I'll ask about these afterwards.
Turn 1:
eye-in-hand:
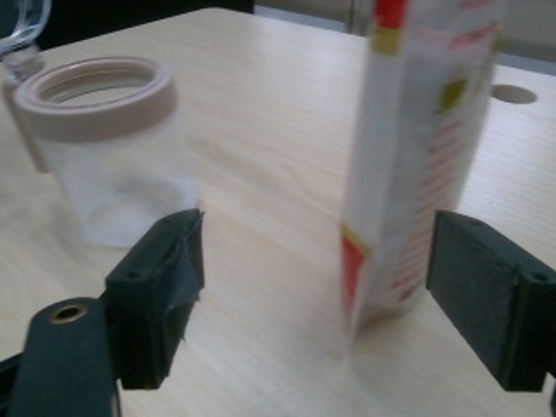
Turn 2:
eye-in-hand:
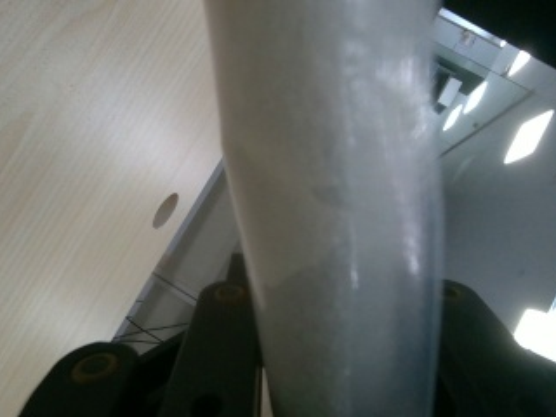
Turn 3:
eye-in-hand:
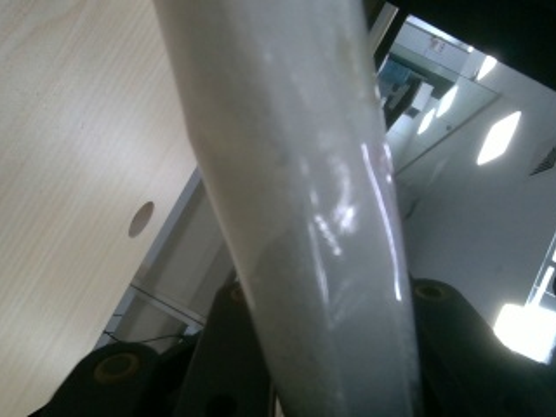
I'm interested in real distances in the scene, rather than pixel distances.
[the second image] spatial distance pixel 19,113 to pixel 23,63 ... 24 mm
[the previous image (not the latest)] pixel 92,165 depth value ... 252 mm
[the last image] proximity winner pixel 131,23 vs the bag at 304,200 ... the bag at 304,200
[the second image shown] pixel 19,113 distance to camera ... 181 mm
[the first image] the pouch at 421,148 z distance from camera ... 119 mm
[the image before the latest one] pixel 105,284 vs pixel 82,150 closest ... pixel 82,150
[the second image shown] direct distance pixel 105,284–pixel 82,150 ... 175 mm
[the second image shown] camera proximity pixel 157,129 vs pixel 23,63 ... pixel 23,63
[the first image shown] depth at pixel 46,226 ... 253 mm
